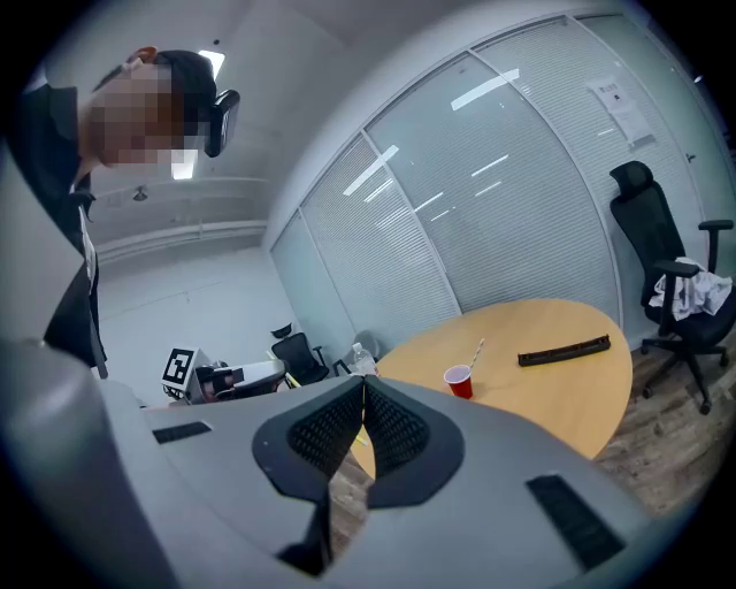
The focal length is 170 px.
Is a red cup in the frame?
yes
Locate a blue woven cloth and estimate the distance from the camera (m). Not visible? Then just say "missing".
missing
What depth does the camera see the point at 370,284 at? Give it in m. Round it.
It's about 1.57 m away.
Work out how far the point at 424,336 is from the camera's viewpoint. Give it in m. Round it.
About 0.99 m.
